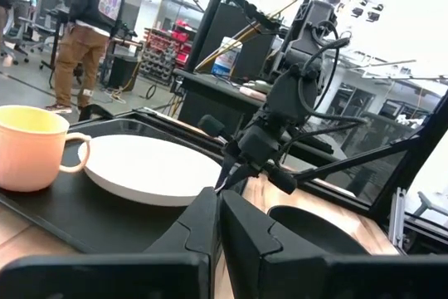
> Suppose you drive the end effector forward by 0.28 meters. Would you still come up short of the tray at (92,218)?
nope
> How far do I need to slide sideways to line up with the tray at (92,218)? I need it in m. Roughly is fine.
left by 0.15 meters
